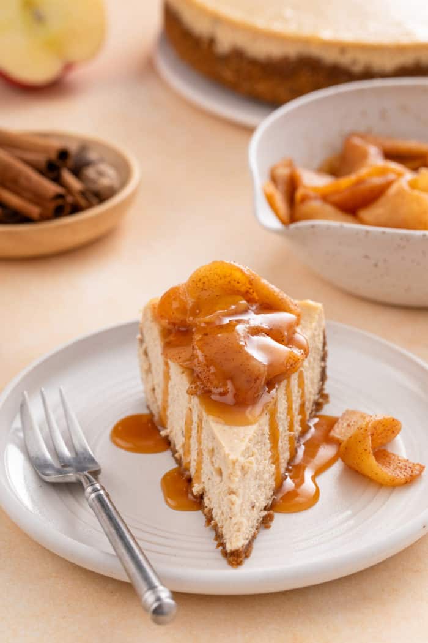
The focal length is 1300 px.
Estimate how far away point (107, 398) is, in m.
0.592
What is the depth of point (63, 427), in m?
0.570
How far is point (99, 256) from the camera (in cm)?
74.9
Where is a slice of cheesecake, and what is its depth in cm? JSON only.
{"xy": [233, 390], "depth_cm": 50.6}
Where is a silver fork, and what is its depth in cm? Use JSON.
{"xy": [95, 499], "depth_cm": 50.4}
